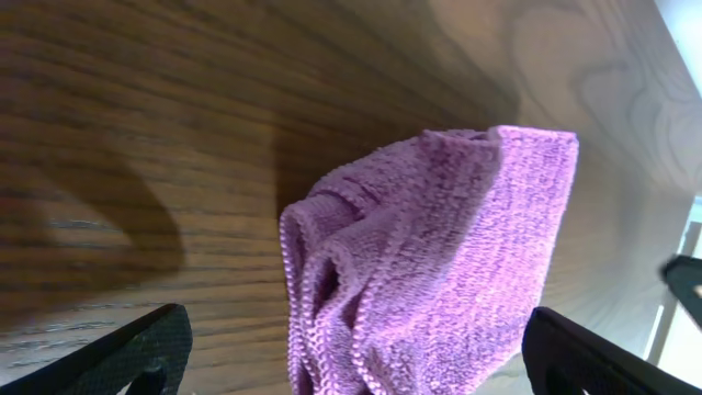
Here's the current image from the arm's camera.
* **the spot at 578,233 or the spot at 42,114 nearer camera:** the spot at 42,114
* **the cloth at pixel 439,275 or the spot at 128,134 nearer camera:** the spot at 128,134
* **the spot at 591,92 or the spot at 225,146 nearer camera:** the spot at 225,146
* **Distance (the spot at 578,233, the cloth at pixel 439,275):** 29 cm
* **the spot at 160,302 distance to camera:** 11 cm
